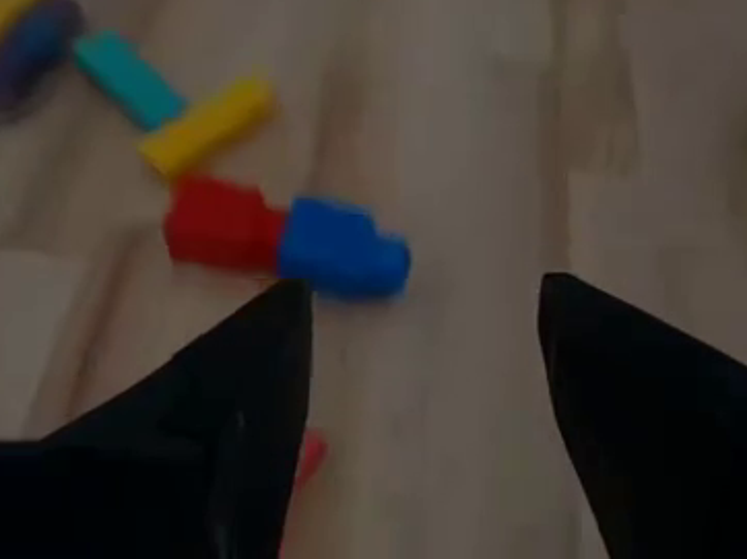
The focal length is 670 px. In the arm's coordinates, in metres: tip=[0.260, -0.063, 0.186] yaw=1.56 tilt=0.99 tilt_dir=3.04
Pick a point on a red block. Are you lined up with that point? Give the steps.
Red block: pixel (223, 221)
Where the gripper would land if it went straight down: (331, 528)
Offset right in the image ≈ -0.055 m
Offset up in the image ≈ 0.116 m
Image right, in the arm's axes = (cos(yaw), sin(yaw)) = (cos(1.56), sin(1.56)) = (0.011, 1.000)
Image up, in the arm's axes = (-sin(yaw), cos(yaw)) = (-1.000, 0.011)
Move = offset right · image right + offset up · image up = -0.055 · (0.011, 1.000) + 0.116 · (-1.000, 0.011) = (-0.117, -0.054) m
Goal = tip + move = (0.260, -0.063) + (-0.117, -0.054) = (0.143, -0.117) m
Distance to move = √((-0.117)² + (-0.054)²) = 0.129 m
Lined up (within 0.02 m)? 0.129 ≥ 0.02, so no
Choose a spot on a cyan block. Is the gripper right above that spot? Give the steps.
Cyan block: pixel (112, 64)
Where the gripper would land if it went straight down: (331, 528)
Offset right in the image ≈ -0.129 m
Offset up in the image ≈ 0.221 m
Image right, in the arm's axes = (cos(yaw), sin(yaw)) = (cos(1.56), sin(1.56)) = (0.011, 1.000)
Image up, in the arm's axes = (-sin(yaw), cos(yaw)) = (-1.000, 0.011)
Move = offset right · image right + offset up · image up = -0.129 · (0.011, 1.000) + 0.221 · (-1.000, 0.011) = (-0.222, -0.127) m
Goal = tip + move = (0.260, -0.063) + (-0.222, -0.127) = (0.038, -0.190) m
Distance to move = √((-0.222)² + (-0.127)²) = 0.256 m
Lined up (within 0.02 m)? 0.256 ≥ 0.02, so no
